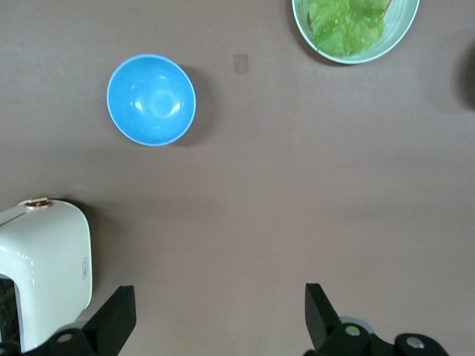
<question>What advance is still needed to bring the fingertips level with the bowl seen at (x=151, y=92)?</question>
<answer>0.324 m</answer>
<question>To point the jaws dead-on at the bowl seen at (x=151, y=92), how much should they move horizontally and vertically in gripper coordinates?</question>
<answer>left 0.136 m, then up 0.181 m</answer>
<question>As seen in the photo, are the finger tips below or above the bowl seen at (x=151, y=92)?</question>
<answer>below</answer>
